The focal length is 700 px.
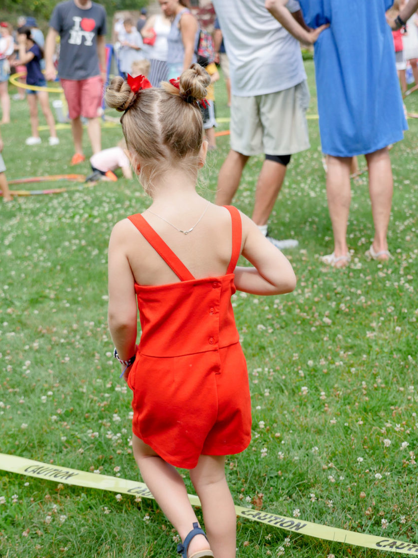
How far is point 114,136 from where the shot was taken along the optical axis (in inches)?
532

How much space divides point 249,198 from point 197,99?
17.3 ft

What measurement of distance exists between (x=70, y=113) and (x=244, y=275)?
8172 mm

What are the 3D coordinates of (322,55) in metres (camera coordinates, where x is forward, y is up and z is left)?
(4.87, 1.57, -0.80)

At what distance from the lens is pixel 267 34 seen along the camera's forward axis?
5413 millimetres

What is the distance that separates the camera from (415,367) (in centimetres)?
364

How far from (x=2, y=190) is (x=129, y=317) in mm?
7065

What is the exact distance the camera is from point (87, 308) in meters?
5.11

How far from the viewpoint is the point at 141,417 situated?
7.43ft

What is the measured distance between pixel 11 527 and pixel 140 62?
7395mm

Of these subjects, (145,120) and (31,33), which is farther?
(31,33)

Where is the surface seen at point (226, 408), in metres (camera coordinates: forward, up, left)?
(2.23, -0.41, -0.05)

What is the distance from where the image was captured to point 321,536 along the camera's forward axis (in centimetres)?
255

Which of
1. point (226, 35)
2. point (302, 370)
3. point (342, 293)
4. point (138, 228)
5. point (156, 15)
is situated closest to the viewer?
point (138, 228)

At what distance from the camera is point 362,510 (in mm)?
2695

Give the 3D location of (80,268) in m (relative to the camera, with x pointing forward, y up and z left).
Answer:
(5.91, 0.09, 1.09)

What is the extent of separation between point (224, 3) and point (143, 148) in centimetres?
379

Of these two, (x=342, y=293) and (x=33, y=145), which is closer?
(x=342, y=293)

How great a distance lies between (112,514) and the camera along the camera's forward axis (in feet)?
9.38

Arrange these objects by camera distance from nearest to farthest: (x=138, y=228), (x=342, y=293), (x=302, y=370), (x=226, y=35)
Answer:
(x=138, y=228), (x=302, y=370), (x=342, y=293), (x=226, y=35)

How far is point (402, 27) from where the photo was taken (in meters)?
5.13

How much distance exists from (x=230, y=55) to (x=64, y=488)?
12.9 feet

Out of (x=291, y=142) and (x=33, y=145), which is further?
(x=33, y=145)
